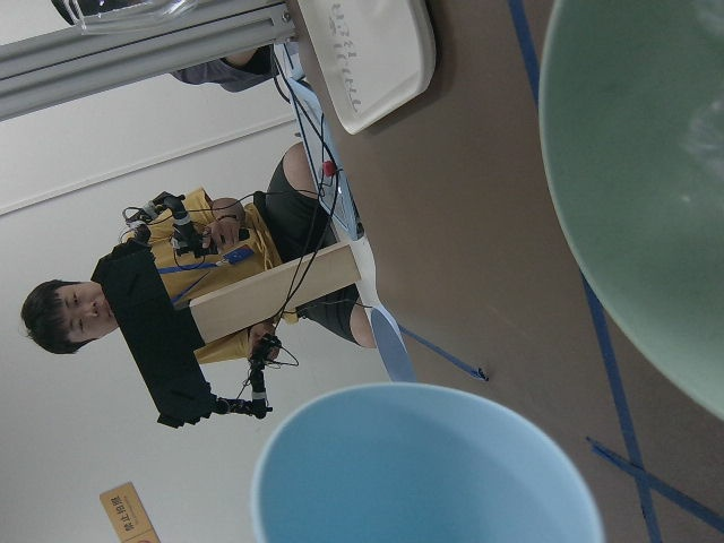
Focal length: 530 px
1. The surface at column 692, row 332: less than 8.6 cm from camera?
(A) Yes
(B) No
B
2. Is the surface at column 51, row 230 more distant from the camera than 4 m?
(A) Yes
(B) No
B
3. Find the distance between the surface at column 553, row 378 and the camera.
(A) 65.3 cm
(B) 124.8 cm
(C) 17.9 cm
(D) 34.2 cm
D
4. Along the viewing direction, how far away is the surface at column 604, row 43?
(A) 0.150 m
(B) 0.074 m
A
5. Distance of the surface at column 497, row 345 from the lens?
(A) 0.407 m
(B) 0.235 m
A
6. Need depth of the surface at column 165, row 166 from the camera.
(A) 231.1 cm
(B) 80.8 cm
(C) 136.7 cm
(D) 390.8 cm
A
